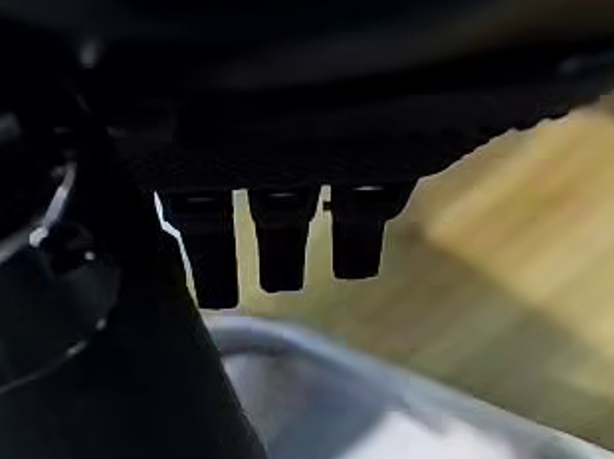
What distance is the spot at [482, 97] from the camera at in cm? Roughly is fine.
6 cm
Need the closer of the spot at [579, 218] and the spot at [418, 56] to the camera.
the spot at [418, 56]
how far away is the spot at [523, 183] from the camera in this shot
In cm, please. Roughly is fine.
24 cm
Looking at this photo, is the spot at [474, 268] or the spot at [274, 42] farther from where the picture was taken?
the spot at [474, 268]
